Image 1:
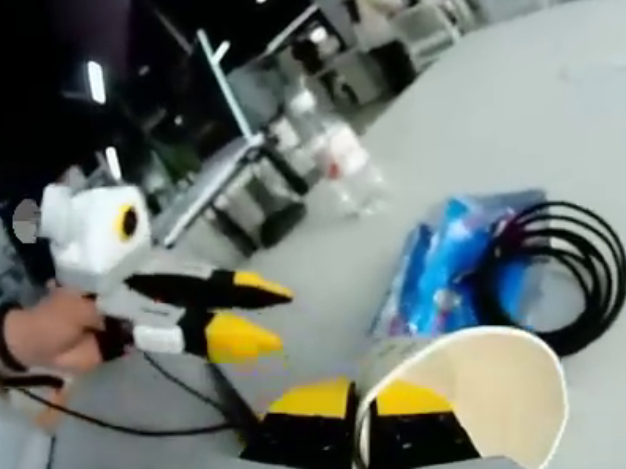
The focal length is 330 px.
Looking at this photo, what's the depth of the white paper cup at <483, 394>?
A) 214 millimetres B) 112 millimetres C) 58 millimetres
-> B
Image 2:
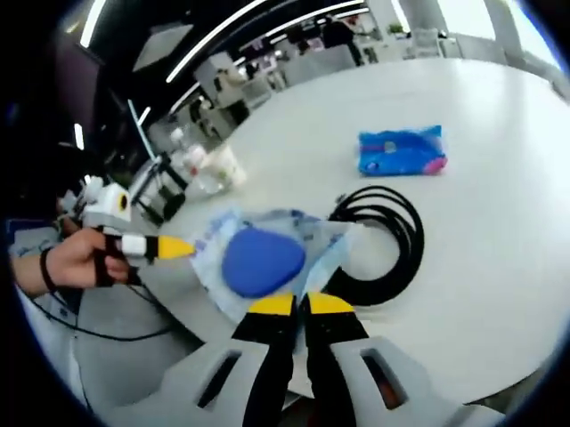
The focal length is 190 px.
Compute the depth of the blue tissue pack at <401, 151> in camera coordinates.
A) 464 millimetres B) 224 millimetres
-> B
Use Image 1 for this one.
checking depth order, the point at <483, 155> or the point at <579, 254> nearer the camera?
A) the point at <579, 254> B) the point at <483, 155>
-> A
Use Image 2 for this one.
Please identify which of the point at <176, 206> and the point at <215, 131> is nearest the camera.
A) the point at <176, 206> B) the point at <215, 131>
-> A
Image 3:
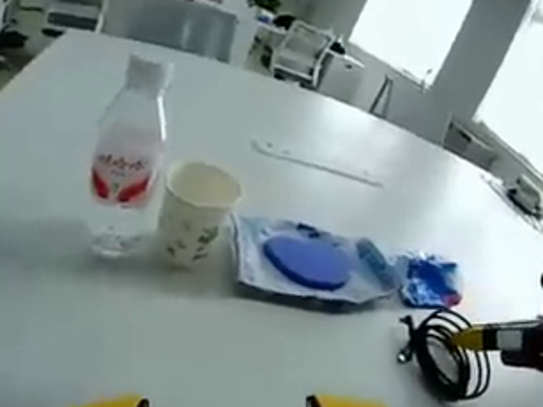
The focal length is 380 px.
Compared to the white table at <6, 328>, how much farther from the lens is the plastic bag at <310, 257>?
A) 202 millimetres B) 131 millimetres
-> A
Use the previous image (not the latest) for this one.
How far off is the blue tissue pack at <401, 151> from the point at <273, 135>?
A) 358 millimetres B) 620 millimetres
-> A
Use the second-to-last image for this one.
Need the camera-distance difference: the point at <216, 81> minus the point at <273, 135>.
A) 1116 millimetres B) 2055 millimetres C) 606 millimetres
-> B
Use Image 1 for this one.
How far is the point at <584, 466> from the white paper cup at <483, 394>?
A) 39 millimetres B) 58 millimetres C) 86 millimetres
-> C
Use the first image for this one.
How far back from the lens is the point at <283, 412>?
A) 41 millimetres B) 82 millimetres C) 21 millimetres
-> B
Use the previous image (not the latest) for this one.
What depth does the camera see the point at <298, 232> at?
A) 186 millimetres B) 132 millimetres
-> A
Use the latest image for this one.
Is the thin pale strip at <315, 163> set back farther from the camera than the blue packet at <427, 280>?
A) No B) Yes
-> B
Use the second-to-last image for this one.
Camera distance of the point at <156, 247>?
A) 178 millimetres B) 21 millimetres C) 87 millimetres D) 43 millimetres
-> A
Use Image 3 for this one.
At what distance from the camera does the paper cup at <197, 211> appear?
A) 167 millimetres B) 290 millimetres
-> B
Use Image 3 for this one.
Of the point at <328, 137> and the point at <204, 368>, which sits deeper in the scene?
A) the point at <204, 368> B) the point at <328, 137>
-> B
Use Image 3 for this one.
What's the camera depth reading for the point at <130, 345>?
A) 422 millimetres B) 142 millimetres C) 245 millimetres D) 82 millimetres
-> C
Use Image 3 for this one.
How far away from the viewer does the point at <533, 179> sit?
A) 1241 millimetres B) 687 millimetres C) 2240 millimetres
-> C
